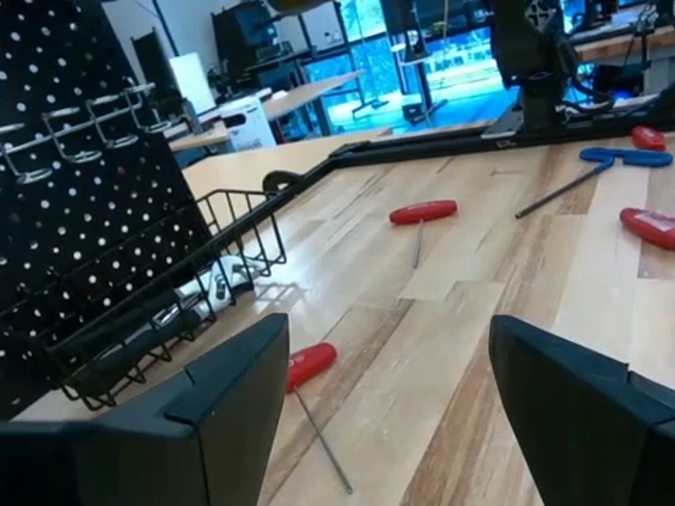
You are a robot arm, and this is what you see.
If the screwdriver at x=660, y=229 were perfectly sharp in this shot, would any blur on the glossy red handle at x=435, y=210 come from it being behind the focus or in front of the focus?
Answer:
behind the focus
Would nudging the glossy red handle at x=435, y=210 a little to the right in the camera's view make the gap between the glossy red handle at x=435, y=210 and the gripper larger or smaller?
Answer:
larger
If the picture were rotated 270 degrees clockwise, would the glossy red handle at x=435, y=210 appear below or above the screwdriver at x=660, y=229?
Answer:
below
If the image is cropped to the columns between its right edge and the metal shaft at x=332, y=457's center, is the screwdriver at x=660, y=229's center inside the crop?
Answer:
yes
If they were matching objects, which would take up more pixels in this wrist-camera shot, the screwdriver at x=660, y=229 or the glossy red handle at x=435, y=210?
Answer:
the screwdriver
